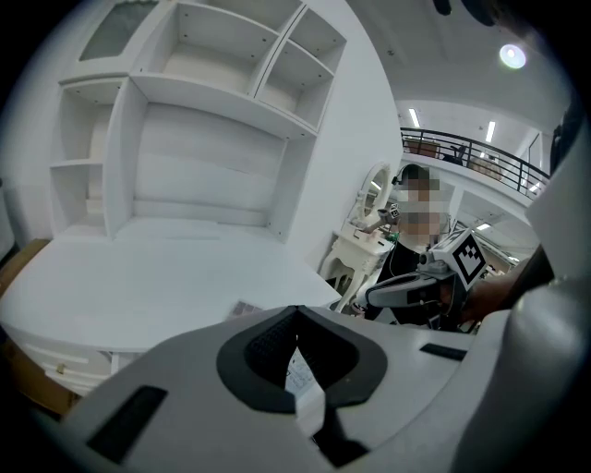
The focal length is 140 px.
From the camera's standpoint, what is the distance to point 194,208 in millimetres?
567

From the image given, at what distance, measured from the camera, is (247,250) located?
511mm

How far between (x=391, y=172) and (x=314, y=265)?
1428mm

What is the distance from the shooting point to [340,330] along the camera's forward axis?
67 millimetres

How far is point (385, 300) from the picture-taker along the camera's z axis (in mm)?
173

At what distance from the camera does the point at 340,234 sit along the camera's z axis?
1277 millimetres

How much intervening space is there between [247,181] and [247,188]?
3.9cm

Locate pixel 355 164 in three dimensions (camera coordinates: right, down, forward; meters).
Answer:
(0.528, -0.635, 1.082)

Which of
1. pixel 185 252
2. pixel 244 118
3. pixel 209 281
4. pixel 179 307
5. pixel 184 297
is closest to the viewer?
pixel 179 307

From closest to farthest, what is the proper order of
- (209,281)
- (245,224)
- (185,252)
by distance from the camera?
(209,281), (185,252), (245,224)

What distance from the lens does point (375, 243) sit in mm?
1310

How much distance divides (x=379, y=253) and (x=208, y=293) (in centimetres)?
120.7

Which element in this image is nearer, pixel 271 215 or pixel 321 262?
pixel 271 215

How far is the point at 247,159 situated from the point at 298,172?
0.270m

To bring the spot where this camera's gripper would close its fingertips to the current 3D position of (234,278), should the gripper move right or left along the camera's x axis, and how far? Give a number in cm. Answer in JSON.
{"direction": "left", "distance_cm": 17.3}

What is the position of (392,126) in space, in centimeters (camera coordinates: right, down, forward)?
(111.9, -128.2, 115.1)

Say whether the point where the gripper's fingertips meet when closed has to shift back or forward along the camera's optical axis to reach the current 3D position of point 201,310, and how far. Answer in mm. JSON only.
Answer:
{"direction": "forward", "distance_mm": 122}

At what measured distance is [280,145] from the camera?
67.4 cm

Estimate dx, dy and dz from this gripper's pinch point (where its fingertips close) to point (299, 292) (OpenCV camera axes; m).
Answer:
(0.005, 0.104, 0.277)

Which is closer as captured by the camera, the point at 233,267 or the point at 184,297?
the point at 184,297

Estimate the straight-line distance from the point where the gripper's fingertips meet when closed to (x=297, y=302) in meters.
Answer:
0.262

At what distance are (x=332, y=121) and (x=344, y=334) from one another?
1.112 metres

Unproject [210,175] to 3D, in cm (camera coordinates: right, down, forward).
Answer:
(-39.5, -29.2, 55.9)

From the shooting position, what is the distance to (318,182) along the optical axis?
3.077ft

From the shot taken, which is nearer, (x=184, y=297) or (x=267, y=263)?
(x=184, y=297)

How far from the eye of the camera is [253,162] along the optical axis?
64.3 centimetres

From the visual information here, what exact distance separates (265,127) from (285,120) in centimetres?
16.5
